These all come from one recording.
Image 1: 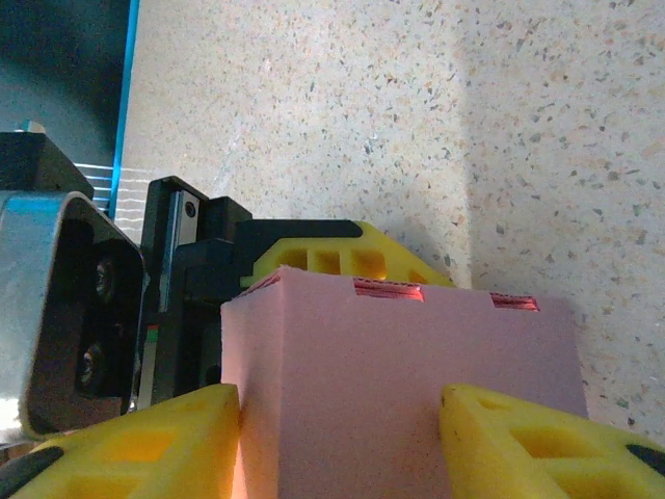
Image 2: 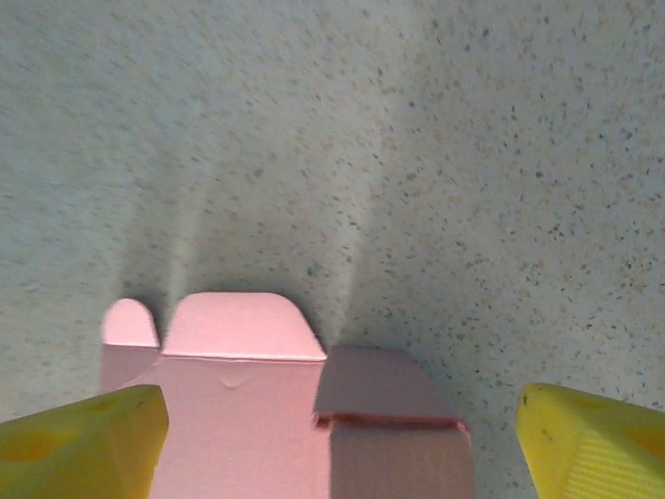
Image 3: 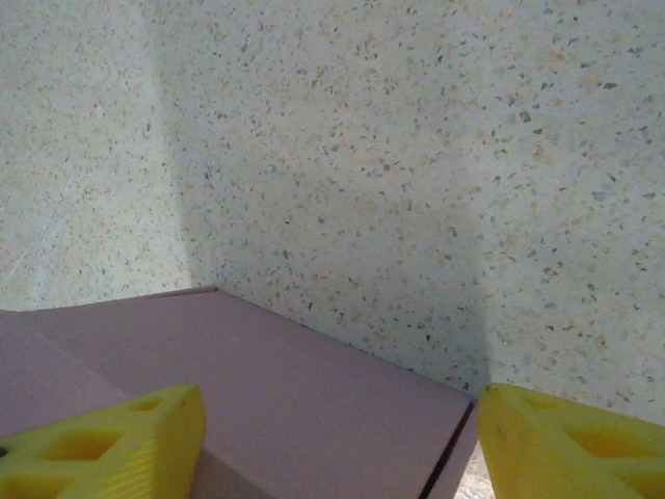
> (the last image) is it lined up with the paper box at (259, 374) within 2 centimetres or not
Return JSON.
{"estimate": false}
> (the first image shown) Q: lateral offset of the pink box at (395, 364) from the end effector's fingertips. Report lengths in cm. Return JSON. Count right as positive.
{"right_cm": 1.2}
